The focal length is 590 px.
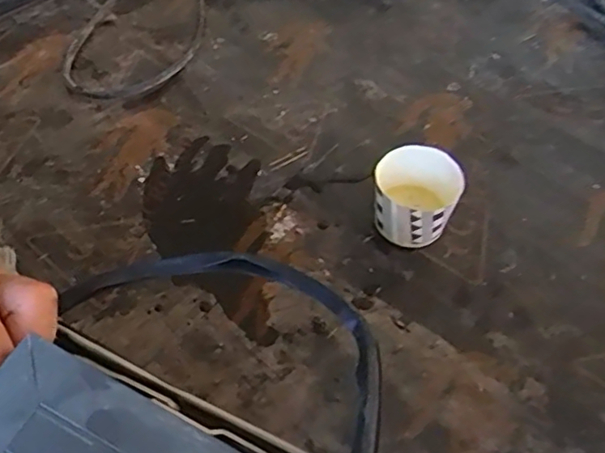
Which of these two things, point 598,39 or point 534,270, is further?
point 598,39

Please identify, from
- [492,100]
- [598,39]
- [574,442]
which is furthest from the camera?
[598,39]

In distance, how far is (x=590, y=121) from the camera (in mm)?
517

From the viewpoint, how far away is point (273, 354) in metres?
0.381

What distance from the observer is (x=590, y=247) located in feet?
1.425

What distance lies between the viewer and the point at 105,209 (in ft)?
1.484

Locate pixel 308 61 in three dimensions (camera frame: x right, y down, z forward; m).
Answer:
(0.006, -0.159, 0.568)

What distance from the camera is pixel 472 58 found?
58.1 cm

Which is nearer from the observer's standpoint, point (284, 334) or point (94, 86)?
point (284, 334)

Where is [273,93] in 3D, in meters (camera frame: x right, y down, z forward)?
(-0.027, -0.123, 0.544)

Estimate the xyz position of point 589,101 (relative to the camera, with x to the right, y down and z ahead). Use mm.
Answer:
(250, -110, 530)

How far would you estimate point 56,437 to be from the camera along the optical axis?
0.579ft

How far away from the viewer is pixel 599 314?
1.312ft

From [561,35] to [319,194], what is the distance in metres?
0.321

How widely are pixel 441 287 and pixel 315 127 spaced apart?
18.4 cm

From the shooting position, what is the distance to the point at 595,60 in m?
0.569

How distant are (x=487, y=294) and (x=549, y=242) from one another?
67 millimetres

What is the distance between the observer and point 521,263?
1.393ft

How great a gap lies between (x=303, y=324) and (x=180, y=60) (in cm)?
31.3

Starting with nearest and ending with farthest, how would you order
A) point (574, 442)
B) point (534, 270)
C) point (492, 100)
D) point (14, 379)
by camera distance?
point (14, 379), point (574, 442), point (534, 270), point (492, 100)

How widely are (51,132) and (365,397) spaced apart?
0.423 metres

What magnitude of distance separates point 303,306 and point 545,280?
0.553ft

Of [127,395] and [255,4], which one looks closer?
[127,395]
